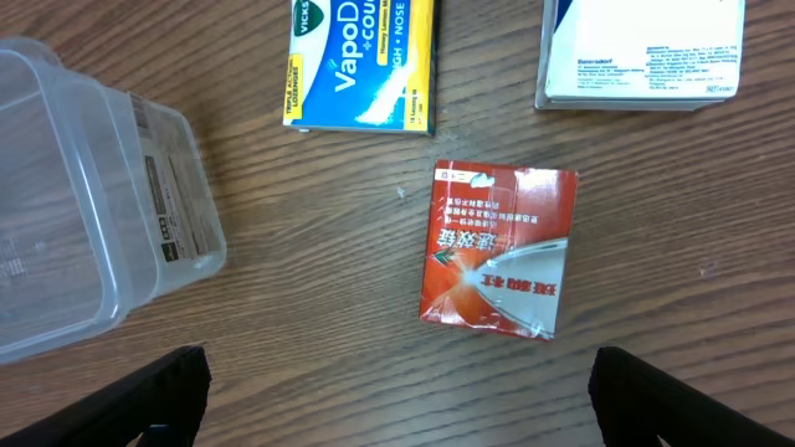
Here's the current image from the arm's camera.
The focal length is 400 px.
[request] Is my end effector aligned on the red box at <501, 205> inside 2 centimetres?
A) No
B) Yes
[reply] A)
[request] Along the gripper's pointing direction, would the red box lie beyond a 20 centimetres advance?
A) Yes
B) No
[reply] B)
[request] Looking at the image, is the container at <112, 236> situated on the gripper's left or right?
A) right
B) left
[reply] B)
[request] How far does the arm still need to advance before the fingertips are even with the container at <112, 236>?
A) 12.0 centimetres
B) 7.9 centimetres
[reply] B)
